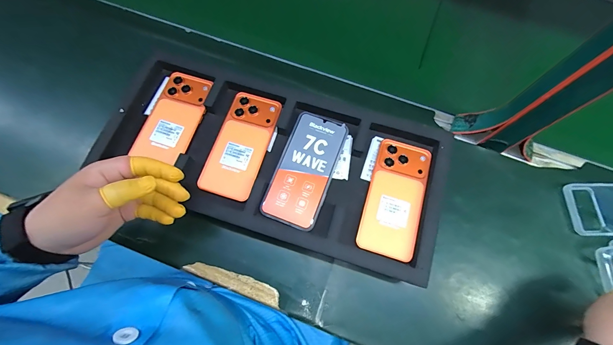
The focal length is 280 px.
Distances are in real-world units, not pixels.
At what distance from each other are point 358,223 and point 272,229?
0.116 metres

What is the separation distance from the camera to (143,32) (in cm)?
52.4

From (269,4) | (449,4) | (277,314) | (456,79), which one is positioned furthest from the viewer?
(269,4)

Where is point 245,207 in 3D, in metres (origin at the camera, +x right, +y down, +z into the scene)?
(-0.082, 0.047, 0.371)

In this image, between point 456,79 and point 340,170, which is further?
point 456,79

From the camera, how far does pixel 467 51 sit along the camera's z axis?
552 mm

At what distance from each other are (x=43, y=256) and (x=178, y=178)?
0.146 m

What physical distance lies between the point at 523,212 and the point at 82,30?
88.2 cm

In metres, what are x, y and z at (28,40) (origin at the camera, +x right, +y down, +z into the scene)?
(-0.566, -0.268, 0.564)

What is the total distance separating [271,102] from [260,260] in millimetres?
237

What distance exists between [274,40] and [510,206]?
0.731 metres

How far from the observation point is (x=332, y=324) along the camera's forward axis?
1.246 ft

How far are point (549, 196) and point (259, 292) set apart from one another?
18.69 inches

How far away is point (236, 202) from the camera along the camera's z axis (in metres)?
0.376

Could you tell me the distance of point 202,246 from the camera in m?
0.415

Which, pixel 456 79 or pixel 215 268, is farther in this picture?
pixel 456 79

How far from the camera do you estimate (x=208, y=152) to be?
1.340 feet

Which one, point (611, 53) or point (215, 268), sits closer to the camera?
point (611, 53)

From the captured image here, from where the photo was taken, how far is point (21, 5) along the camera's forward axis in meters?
0.525

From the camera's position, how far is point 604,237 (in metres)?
0.414

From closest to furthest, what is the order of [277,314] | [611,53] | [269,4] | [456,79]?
[611,53]
[277,314]
[456,79]
[269,4]

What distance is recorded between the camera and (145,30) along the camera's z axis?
0.523 m

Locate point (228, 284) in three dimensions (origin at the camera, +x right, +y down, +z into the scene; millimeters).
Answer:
(-111, 159, 396)
